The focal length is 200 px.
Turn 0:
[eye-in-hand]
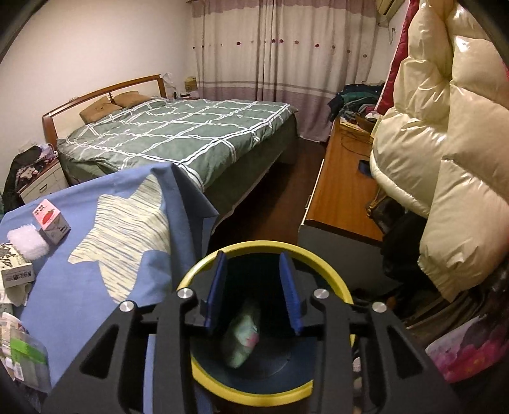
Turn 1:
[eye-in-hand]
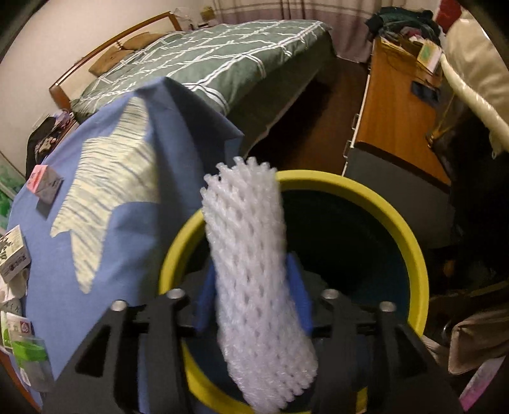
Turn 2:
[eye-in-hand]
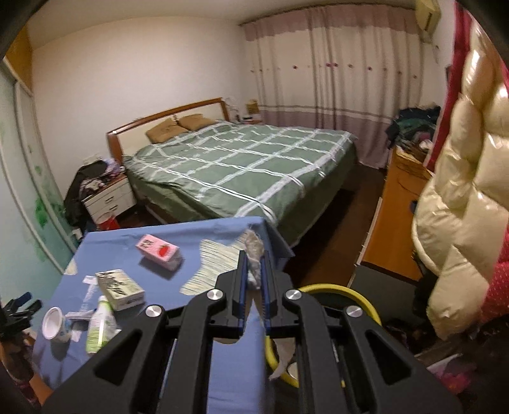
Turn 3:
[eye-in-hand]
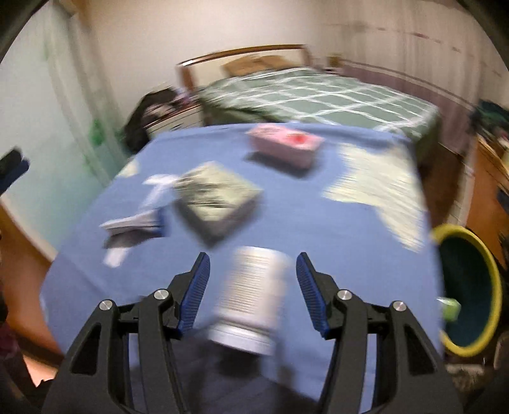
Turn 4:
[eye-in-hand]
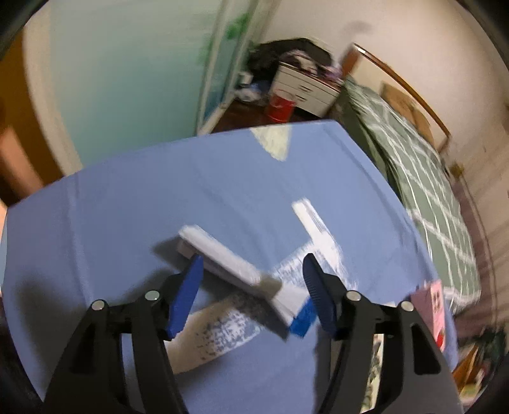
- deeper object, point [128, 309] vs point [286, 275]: point [286, 275]
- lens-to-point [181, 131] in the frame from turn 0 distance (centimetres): 112
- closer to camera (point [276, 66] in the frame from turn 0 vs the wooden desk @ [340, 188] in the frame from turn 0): wooden desk @ [340, 188] in the frame from turn 0
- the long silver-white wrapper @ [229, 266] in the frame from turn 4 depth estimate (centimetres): 12
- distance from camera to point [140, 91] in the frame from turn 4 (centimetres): 33
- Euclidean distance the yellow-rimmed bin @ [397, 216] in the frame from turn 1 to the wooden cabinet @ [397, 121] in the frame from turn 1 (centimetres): 41
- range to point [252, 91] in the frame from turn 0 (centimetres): 256
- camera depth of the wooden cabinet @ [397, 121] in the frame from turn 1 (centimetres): 36
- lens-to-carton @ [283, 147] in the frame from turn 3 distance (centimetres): 28
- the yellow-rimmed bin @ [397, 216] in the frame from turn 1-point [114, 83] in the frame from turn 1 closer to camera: yellow-rimmed bin @ [397, 216] in the frame from turn 1
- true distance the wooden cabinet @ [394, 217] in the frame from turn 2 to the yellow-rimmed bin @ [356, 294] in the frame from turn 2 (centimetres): 57
